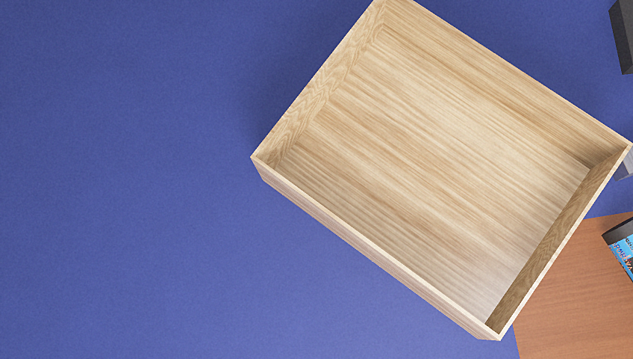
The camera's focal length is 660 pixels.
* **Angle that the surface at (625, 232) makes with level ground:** 33 degrees
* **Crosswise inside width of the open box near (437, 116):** 27.7 centimeters
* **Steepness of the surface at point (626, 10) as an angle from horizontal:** 0 degrees
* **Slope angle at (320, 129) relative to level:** 0 degrees
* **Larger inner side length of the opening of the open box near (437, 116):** 35.3 centimeters
